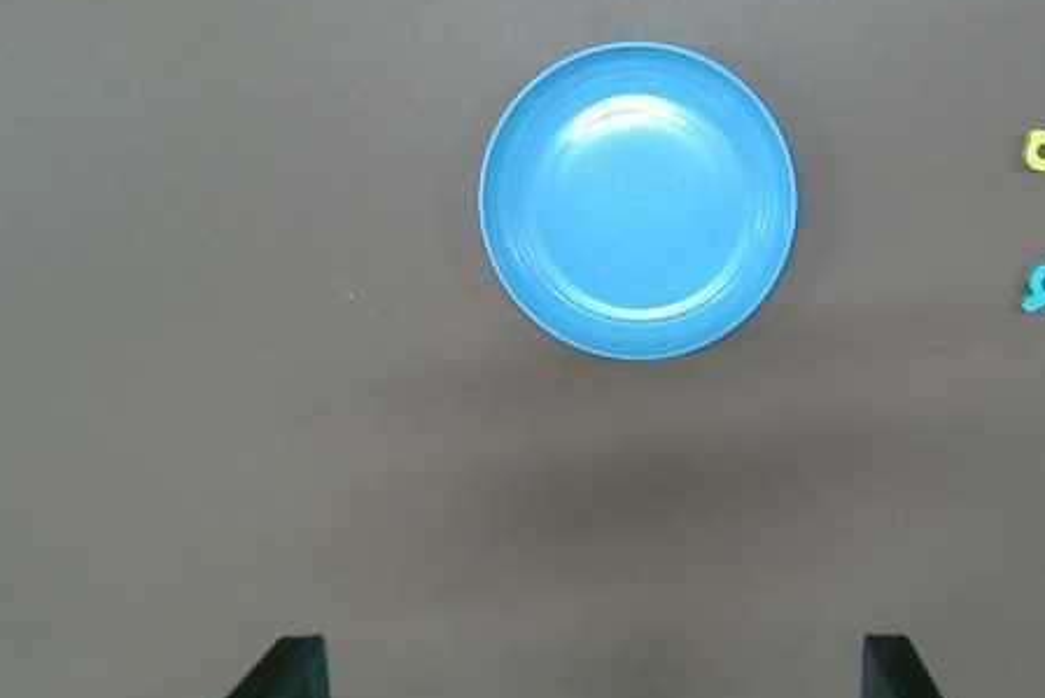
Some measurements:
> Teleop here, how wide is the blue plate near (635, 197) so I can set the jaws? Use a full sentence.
The blue plate near (635, 197) measures 19.7 cm across.
